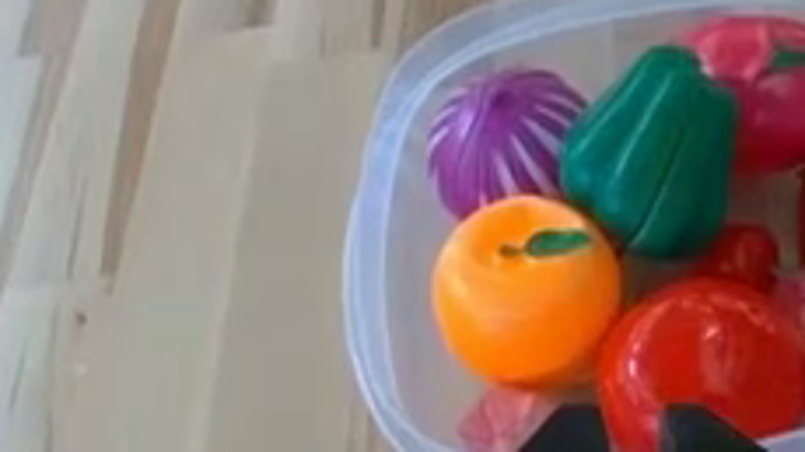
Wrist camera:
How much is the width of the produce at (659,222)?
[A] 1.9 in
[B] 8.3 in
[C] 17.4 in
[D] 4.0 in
A

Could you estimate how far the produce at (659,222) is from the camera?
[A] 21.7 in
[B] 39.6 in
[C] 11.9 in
C

